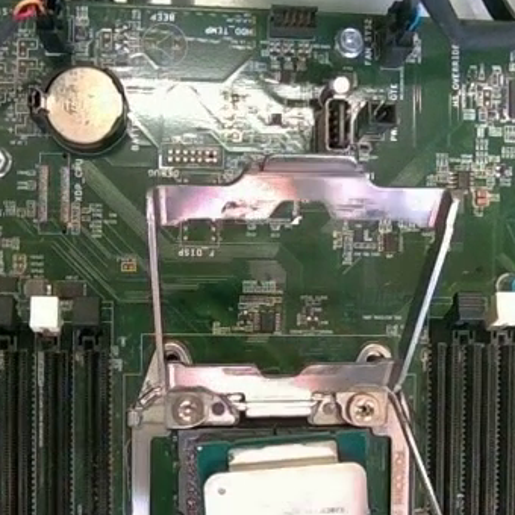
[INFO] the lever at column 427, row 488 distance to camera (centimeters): 16.6
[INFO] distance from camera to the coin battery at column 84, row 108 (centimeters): 15.5
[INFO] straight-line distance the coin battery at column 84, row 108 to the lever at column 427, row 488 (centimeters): 13.8
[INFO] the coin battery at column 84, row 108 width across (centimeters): 2.3
